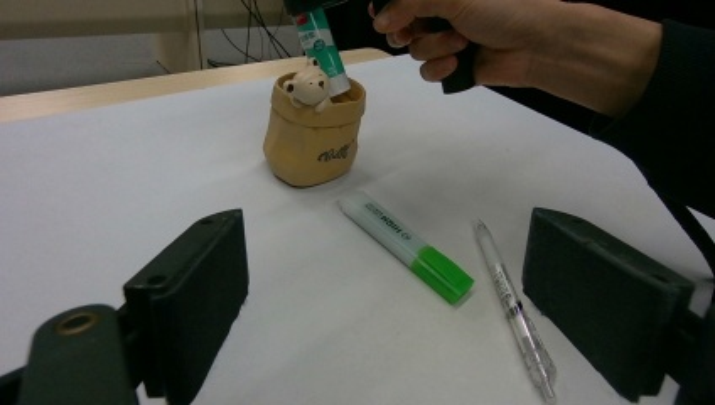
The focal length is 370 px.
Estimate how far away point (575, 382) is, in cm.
22.3
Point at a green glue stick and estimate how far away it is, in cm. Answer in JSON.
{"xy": [324, 44], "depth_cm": 27.6}
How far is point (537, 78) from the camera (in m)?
0.244
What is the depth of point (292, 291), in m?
0.239
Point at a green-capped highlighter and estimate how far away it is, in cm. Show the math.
Location: (405, 245)
Edge pixels: (346, 194), (465, 294)
Size in pixels = sqrt((465 - 346)^2 + (294 - 194)^2) = 155 px
Physical size: about 12.1 cm
Depth = focal length * physical size / size in pixels = 370 * 12.1 / 155 = 28.9 cm
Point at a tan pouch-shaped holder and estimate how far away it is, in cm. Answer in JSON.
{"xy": [312, 140], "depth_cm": 29.1}
